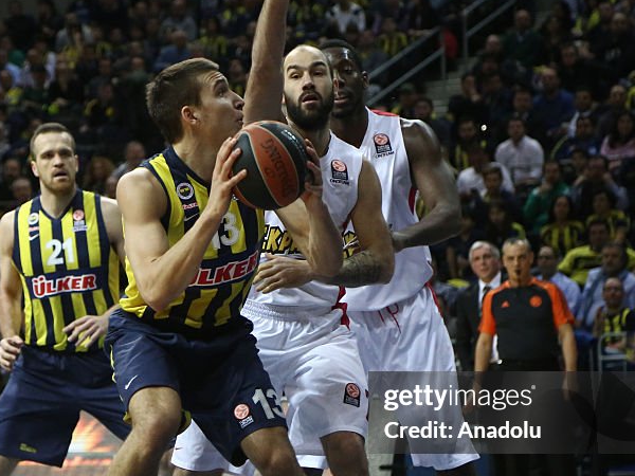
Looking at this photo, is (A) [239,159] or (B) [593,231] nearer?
(A) [239,159]

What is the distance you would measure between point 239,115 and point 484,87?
11.1 meters

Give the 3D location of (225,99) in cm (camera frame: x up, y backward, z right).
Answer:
(48, -500, -32)

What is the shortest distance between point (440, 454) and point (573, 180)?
8.74 meters

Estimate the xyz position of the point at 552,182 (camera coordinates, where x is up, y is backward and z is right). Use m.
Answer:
(0.52, -13.72, 2.22)

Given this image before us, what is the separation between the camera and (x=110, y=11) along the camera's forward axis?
2050 centimetres

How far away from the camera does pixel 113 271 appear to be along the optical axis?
23.3ft

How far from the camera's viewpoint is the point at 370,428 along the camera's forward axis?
11271 millimetres

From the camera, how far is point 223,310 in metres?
4.94

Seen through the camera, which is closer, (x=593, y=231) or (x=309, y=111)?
(x=309, y=111)

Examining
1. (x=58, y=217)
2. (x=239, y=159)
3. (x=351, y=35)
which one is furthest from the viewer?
(x=351, y=35)

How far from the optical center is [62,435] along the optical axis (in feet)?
22.5

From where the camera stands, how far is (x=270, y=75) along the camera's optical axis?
5108 mm

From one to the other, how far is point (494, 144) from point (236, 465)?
1068cm

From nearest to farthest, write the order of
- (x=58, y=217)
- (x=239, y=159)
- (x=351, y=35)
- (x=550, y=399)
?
(x=239, y=159), (x=58, y=217), (x=550, y=399), (x=351, y=35)

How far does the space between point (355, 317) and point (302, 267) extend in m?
1.12

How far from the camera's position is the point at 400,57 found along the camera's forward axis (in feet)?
57.0

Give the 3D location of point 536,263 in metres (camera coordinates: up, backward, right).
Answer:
(-0.24, -13.51, 2.04)

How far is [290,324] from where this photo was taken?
213 inches

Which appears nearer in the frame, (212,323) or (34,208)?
(212,323)

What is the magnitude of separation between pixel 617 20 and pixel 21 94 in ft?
26.6

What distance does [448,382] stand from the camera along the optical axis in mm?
6150

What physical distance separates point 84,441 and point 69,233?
5.47m
